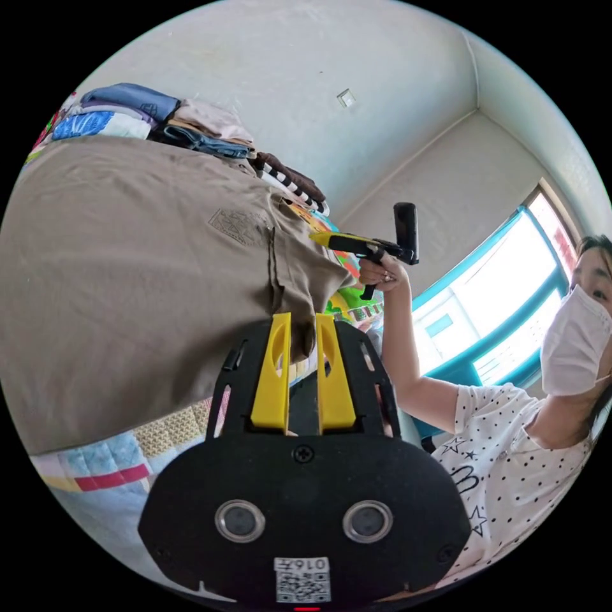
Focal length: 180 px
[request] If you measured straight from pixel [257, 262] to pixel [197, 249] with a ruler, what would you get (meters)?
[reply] 0.092 m
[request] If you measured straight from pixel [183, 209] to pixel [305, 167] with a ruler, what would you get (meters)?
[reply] 1.269 m
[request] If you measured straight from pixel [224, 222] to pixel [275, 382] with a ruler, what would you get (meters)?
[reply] 0.297 m
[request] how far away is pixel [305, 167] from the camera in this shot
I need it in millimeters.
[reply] 1084 mm
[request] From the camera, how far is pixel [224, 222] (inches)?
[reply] 10.5 in
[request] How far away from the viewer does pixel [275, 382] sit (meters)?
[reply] 0.075 m
